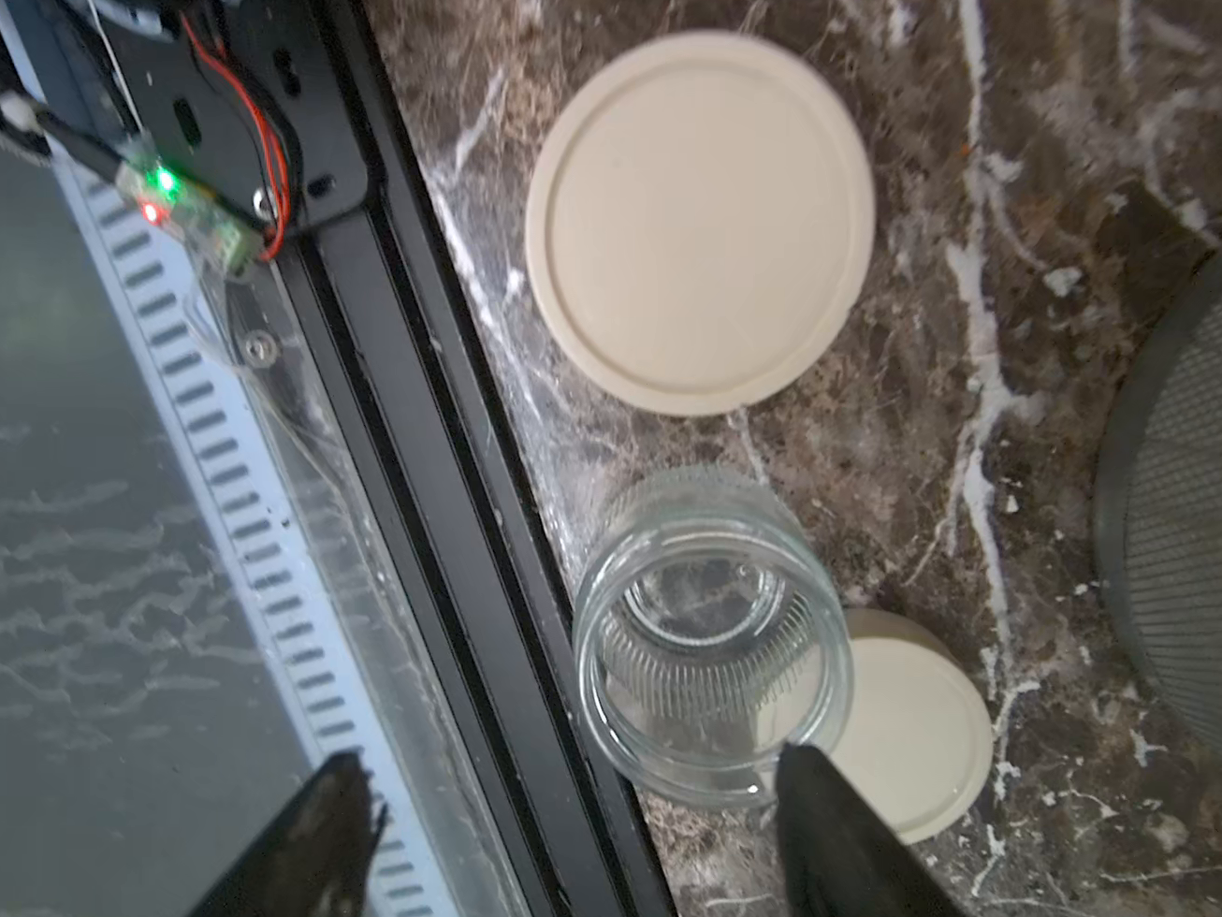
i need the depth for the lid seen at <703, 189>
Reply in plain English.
In this image, the depth of the lid seen at <703, 189> is roughly 14.2 centimeters.
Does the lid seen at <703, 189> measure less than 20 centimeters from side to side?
yes
